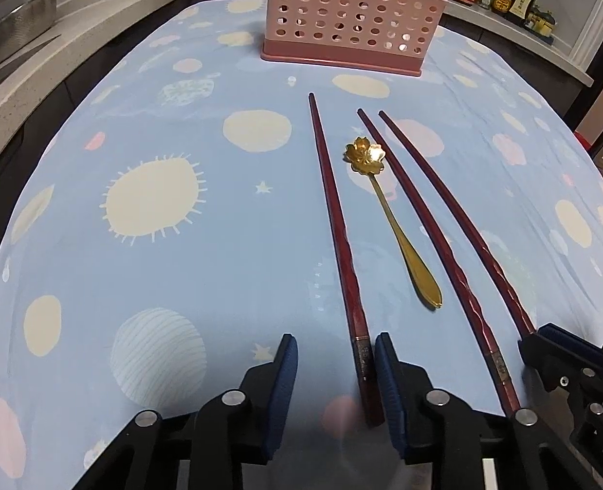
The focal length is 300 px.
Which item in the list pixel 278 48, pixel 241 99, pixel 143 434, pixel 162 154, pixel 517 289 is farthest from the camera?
pixel 278 48

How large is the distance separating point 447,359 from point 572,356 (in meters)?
0.07

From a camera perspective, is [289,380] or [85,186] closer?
[289,380]

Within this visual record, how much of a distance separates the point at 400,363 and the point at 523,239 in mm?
151

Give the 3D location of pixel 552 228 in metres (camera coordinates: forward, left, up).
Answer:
(0.179, -0.200, 0.017)

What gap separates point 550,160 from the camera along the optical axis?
0.24 meters

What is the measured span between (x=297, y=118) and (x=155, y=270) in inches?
5.75

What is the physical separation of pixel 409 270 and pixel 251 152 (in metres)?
0.12

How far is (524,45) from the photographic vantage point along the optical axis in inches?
21.96

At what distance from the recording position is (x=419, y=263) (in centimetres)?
15.1

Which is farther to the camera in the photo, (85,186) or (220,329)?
(85,186)

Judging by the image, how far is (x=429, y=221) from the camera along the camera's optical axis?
0.544 ft

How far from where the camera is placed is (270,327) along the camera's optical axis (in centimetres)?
12.9

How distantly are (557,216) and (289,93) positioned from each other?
10.08 inches

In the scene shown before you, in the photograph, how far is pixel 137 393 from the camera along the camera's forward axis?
0.350ft

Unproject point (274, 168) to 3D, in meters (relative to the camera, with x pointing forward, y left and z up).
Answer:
(0.181, 0.017, 0.048)

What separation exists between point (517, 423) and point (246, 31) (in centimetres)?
44.1

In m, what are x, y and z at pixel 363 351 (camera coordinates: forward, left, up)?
(0.124, -0.027, -0.047)

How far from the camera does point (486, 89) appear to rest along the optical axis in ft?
1.01

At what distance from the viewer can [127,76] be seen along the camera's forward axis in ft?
0.82

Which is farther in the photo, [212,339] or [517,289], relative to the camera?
[517,289]

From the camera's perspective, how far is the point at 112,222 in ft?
0.50

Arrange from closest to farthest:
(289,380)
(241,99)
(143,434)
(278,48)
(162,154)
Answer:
(143,434) < (289,380) < (162,154) < (241,99) < (278,48)
